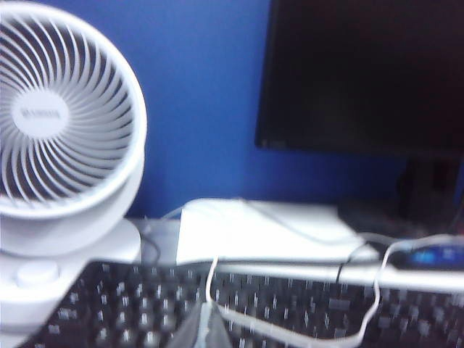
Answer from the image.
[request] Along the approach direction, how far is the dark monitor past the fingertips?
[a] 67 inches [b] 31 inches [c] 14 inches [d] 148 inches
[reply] [c] 14 inches
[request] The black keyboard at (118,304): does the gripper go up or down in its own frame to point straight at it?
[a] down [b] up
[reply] [a] down
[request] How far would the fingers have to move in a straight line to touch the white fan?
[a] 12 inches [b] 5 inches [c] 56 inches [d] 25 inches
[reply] [a] 12 inches
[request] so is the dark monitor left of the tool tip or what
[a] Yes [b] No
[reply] [b] No
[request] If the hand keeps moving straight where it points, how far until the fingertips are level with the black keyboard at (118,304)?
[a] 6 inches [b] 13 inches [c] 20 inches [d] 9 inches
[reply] [a] 6 inches
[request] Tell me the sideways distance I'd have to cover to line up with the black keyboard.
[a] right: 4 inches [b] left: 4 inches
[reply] [b] left: 4 inches
